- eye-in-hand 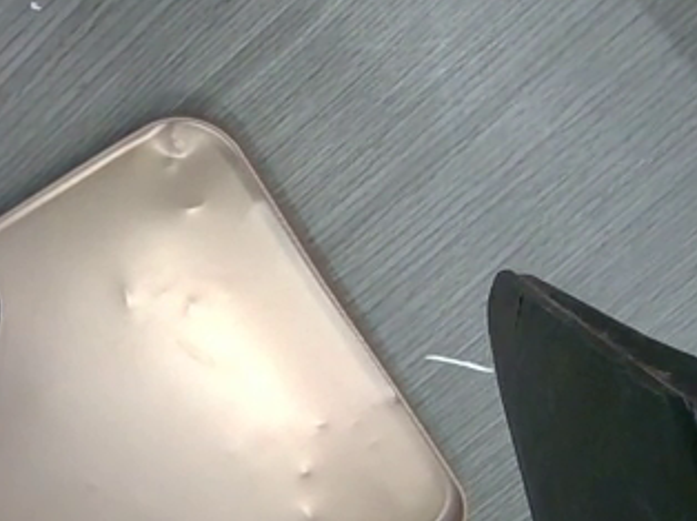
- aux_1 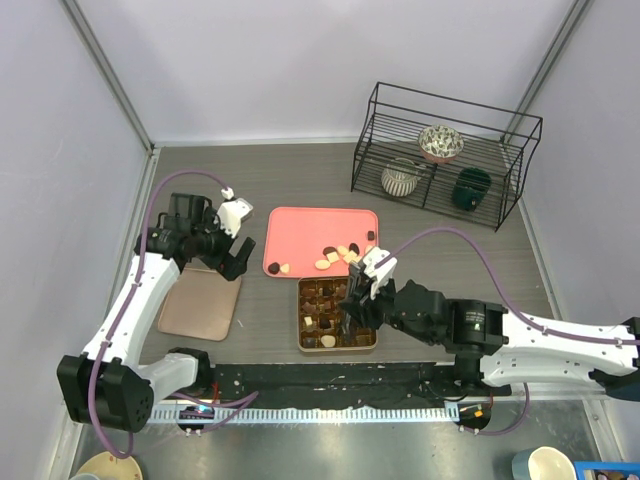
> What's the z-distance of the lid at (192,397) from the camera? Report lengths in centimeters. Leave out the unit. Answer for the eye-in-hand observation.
30.8
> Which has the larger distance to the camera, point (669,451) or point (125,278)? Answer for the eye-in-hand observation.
point (125,278)
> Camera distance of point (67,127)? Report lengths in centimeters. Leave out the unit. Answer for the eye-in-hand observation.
27.5
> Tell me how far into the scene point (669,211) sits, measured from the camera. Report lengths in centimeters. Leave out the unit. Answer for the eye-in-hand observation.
30.3
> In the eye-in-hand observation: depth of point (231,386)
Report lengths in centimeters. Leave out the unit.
30.8
